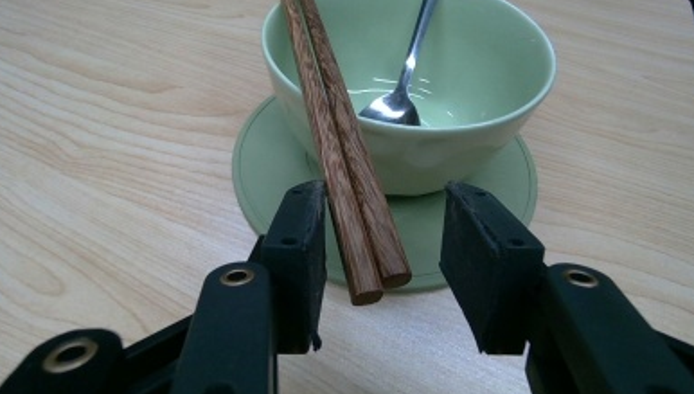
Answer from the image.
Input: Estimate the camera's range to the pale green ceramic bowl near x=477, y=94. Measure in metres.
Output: 0.206 m.
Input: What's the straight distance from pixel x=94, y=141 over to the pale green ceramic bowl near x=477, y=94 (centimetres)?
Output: 21.0 cm.
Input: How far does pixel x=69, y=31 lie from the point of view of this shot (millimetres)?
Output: 287 mm.
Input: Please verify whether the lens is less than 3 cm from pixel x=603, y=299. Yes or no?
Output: No.
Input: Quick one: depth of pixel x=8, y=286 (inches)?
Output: 6.4 in.
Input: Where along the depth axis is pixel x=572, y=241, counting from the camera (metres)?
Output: 0.184 m.
